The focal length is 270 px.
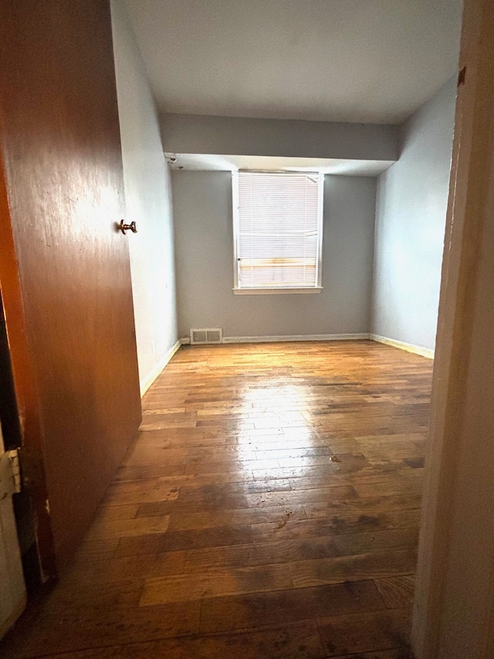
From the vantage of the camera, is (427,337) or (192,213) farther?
(192,213)

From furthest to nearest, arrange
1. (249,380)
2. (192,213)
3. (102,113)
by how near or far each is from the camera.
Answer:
(192,213) > (249,380) > (102,113)

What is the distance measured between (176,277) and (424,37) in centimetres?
336

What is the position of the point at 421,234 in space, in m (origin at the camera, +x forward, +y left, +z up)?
(3.10, -2.04, 1.11)

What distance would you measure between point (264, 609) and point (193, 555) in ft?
0.85

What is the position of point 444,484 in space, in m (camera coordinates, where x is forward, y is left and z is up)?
(0.50, -0.37, -0.29)

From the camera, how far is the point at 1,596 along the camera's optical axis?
0.64 meters

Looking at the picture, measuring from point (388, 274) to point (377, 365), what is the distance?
5.17 feet

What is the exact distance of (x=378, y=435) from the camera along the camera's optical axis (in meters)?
1.50

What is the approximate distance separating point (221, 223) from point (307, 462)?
330 cm

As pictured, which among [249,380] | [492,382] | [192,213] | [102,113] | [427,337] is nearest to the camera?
[492,382]

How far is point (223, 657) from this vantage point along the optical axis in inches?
23.9

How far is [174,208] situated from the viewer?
362cm

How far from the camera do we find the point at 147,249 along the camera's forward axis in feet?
7.68

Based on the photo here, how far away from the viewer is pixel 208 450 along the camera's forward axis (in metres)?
1.38

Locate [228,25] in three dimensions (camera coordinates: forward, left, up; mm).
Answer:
(2076, 147, 2371)

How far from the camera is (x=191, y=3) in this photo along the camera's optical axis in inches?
74.9

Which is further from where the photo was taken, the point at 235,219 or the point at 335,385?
the point at 235,219

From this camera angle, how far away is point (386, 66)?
2.52 metres

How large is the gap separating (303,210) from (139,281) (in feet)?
9.03

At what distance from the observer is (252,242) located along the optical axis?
3828 mm

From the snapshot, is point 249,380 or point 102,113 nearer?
point 102,113

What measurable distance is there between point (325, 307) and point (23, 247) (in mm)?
3809
